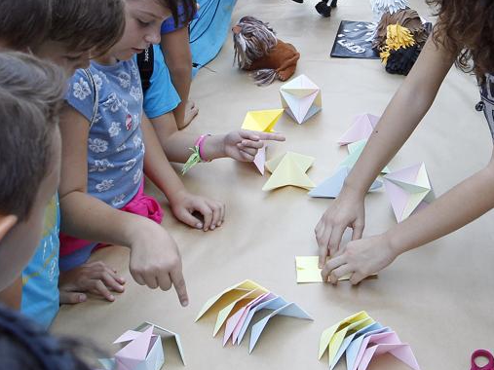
[INFO] depth at the origami paper model at (247, 312): 119 centimetres
